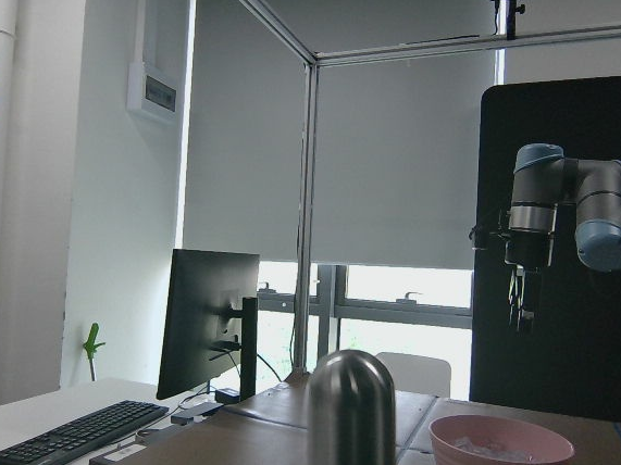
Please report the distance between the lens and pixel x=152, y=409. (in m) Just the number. 1.34
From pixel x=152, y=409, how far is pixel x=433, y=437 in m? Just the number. 0.88
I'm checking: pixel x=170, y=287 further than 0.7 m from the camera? Yep.
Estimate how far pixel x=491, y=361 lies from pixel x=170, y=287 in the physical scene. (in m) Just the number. 1.60
